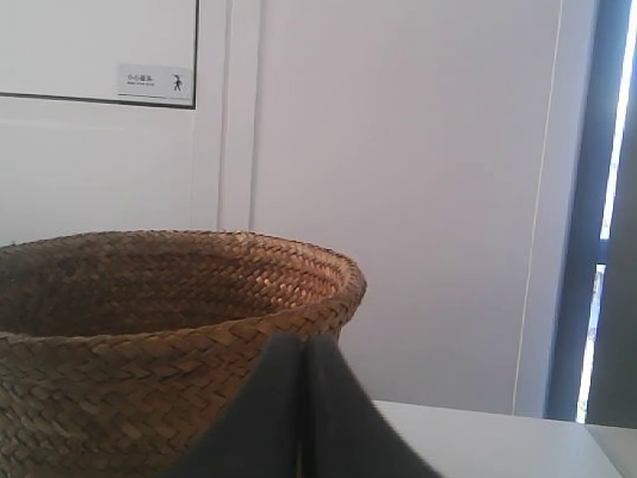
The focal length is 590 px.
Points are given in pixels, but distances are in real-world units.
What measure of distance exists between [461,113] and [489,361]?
1.321 ft

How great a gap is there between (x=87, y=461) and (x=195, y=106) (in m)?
0.758

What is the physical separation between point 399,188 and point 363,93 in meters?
0.159

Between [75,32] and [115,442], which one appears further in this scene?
[75,32]

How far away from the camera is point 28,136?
0.991 m

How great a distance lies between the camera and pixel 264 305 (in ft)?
1.455

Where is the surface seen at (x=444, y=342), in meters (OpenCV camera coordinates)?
(0.206, 0.170, 0.978)

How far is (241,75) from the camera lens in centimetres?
92.5

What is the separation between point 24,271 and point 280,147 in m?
0.591

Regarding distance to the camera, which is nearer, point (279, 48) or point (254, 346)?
point (254, 346)

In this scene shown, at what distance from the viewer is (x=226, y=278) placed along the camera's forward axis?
454 mm

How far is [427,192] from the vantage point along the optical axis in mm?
929

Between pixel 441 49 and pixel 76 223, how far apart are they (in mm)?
672

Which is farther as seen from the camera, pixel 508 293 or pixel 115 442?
pixel 508 293

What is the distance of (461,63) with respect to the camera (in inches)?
34.79

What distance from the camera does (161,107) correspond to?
951mm

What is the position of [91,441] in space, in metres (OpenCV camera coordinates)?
(-0.099, 0.089, 0.259)

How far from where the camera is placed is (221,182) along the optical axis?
0.967 meters

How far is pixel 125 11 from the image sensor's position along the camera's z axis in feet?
3.030

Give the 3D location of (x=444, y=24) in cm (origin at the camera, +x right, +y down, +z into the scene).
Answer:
(18.7, -31.9, 87.5)

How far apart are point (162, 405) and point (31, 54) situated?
2.919 feet
